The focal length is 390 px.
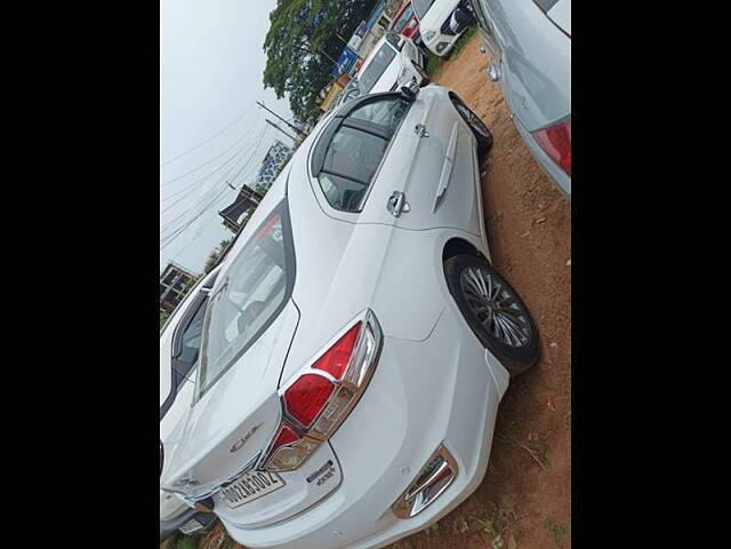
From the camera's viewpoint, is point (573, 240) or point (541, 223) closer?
point (573, 240)

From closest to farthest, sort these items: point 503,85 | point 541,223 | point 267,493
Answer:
point 267,493, point 503,85, point 541,223

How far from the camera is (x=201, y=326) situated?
2.48m

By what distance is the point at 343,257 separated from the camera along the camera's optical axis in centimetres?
154

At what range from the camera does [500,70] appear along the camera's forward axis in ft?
5.67

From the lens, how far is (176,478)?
137cm

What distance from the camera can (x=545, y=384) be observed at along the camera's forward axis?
5.67ft

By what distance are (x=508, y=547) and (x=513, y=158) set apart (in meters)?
2.49

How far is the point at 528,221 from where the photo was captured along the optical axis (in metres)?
2.44

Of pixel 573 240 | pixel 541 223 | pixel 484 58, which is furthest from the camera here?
pixel 484 58

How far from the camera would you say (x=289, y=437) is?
121cm

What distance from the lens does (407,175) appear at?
193 cm

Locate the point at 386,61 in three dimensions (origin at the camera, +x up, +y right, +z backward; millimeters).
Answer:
(4159, 413, -7594)

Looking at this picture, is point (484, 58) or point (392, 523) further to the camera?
point (484, 58)

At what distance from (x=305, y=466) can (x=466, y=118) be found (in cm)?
268

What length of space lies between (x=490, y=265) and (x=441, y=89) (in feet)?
5.33

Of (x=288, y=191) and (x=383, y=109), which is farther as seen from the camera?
(x=383, y=109)

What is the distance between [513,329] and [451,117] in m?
1.63

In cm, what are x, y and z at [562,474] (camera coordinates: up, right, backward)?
(-77, 76, -149)

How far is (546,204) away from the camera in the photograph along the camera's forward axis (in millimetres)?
2396

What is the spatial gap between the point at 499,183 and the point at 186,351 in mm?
2484

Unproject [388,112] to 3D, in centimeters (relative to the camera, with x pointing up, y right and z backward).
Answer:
(105, 15, -252)

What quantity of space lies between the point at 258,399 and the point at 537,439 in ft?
3.82
